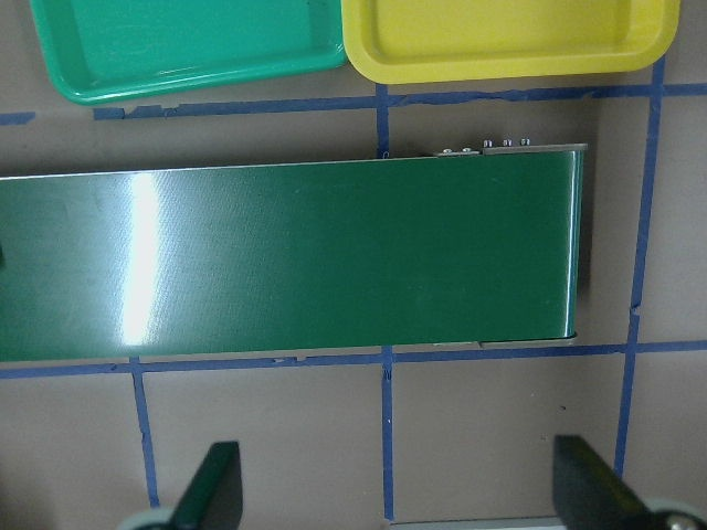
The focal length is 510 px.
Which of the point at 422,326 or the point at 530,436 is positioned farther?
the point at 530,436

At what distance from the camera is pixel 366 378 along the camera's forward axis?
0.509 meters

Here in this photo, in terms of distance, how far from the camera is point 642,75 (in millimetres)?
436

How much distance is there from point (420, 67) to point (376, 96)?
4.9 cm

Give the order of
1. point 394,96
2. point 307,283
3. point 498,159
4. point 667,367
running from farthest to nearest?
point 667,367
point 394,96
point 307,283
point 498,159

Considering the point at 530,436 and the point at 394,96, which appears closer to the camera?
the point at 394,96

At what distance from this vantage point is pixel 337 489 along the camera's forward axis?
21.39 inches

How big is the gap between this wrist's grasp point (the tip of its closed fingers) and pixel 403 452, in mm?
397

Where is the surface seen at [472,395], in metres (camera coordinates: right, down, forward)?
(0.117, 0.131, 0.515)

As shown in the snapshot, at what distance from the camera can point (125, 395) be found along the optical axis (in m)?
0.512

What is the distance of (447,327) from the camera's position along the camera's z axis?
16.51 inches

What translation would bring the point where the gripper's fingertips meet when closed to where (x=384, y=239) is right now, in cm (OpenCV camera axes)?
(1.1, -7.8, 24.2)

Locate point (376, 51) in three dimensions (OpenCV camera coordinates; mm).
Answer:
(17, -175, 419)

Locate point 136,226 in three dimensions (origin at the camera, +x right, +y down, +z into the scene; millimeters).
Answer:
(-171, -30, 400)

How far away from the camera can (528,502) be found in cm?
55.0

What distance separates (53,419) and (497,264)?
0.461 metres

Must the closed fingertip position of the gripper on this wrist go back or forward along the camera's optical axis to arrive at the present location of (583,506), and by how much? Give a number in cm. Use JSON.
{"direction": "back", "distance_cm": 3.4}

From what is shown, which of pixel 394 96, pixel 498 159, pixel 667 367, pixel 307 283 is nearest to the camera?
pixel 498 159

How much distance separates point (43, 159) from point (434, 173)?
0.342 metres

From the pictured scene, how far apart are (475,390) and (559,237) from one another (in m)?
0.188

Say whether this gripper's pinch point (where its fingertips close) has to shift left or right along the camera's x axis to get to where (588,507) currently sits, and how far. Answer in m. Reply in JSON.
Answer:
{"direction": "right", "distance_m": 0.044}

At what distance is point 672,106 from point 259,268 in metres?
0.380

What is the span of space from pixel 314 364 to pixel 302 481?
0.446 feet

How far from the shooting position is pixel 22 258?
406 mm

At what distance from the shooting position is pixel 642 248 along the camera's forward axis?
1.564 feet

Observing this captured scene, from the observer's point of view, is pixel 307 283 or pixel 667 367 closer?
pixel 307 283

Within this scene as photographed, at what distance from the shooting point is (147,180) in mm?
391
